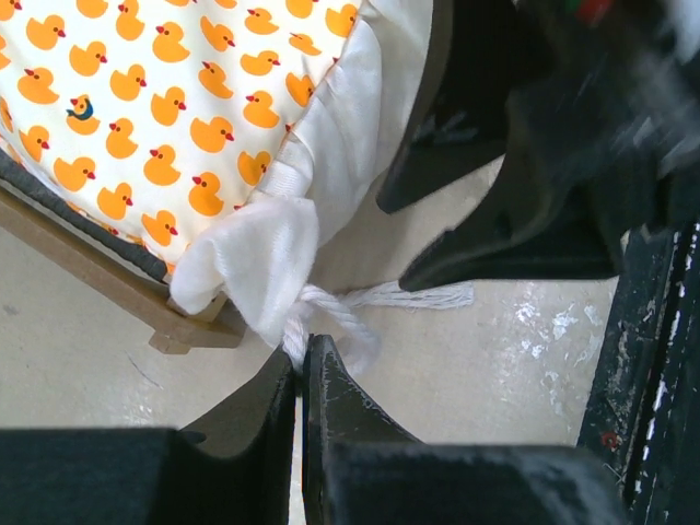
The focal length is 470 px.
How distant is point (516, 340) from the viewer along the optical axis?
30.5 cm

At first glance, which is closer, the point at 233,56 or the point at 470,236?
the point at 470,236

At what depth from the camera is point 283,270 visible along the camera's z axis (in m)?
0.161

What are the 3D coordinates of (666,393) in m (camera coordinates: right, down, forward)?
(0.199, 0.082, 0.298)

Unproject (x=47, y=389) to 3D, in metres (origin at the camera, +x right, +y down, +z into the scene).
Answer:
(-0.191, 0.080, 0.287)

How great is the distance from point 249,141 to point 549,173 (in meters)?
0.127

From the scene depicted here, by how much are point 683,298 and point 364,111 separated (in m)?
0.247

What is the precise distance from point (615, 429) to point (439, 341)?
12.2 cm

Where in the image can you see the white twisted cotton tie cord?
(345, 317)

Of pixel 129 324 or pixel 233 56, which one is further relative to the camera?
pixel 129 324

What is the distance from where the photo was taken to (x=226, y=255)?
14.9cm

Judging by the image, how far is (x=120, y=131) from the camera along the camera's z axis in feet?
0.607

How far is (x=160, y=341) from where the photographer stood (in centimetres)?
20.8

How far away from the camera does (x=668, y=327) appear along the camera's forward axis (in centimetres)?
30.7

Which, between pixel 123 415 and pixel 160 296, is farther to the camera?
pixel 123 415

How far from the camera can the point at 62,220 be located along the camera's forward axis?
23.4 centimetres

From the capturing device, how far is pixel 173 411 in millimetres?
288

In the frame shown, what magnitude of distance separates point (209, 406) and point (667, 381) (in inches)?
11.37
